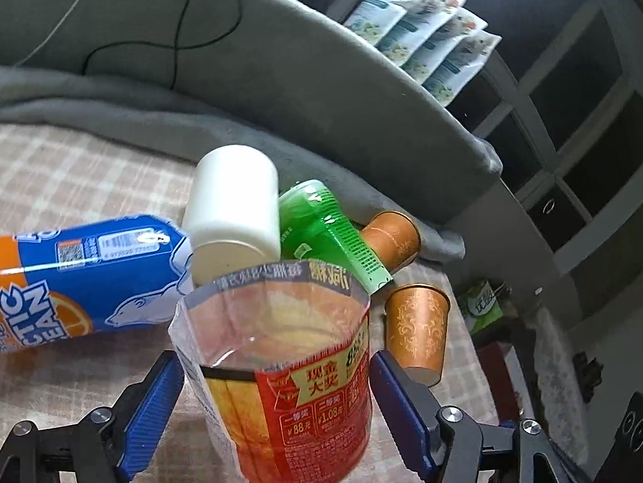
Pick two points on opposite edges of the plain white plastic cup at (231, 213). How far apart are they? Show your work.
Actual span ≈ 6.4 cm
Endpoints: (184, 216), (278, 212)
Apparent span = √((278 − 184)² + (216 − 212)²) = 94 px
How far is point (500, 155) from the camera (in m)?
1.18
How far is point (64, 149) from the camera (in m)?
0.21
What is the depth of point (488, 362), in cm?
59.8
